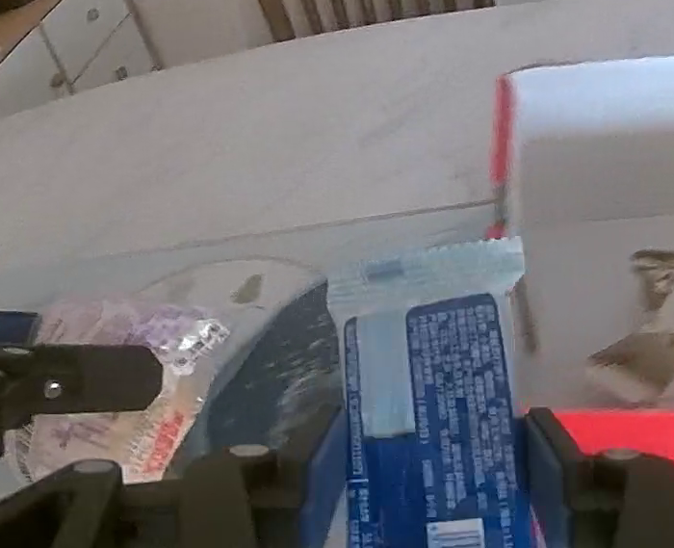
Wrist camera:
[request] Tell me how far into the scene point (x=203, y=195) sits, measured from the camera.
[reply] The camera is 57.5 centimetres from point (x=203, y=195).
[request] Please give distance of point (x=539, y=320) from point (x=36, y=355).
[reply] The distance is about 28.5 centimetres.
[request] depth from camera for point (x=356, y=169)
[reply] 53.5 centimetres, roughly.
